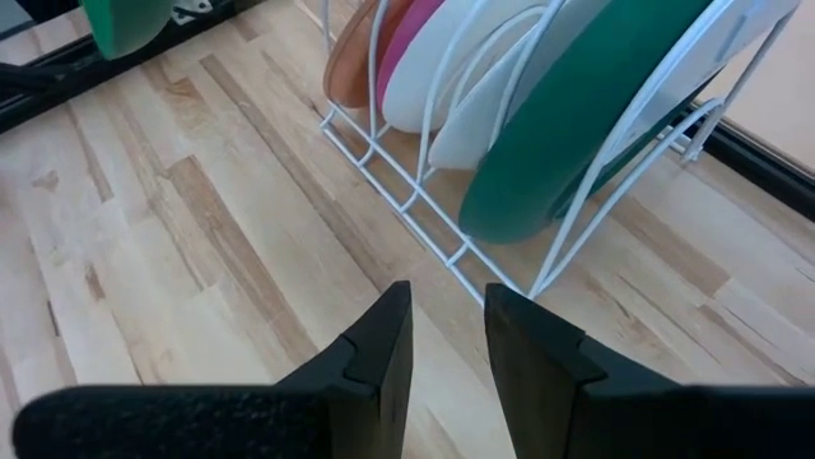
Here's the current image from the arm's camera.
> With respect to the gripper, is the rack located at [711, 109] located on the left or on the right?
right
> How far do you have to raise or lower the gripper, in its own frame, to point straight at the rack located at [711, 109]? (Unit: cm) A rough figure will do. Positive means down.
-3
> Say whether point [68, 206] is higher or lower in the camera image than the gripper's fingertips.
higher
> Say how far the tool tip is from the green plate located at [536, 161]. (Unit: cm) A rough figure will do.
13
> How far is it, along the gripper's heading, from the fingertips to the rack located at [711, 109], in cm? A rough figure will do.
24
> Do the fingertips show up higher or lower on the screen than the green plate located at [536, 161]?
lower
